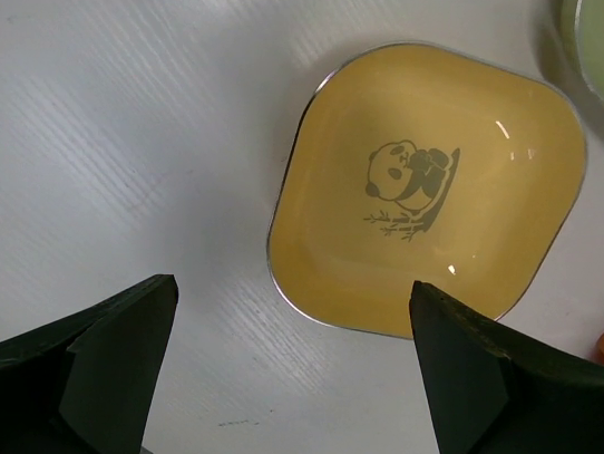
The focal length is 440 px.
The spot at column 447, row 152 is how far from the camera (mm)?
approx. 231 millimetres
Which of the spot at column 129, row 344 and the spot at column 344, row 54 is at the front, depth-wise?
the spot at column 129, row 344
If you measured from the camera, would the spot at column 5, row 185 or the spot at column 311, row 345 be closer?
the spot at column 5, row 185
Work out how far the yellow panda plate at pixel column 430, row 191 is from the camera's viewpoint. (in mm)
approx. 239 millimetres
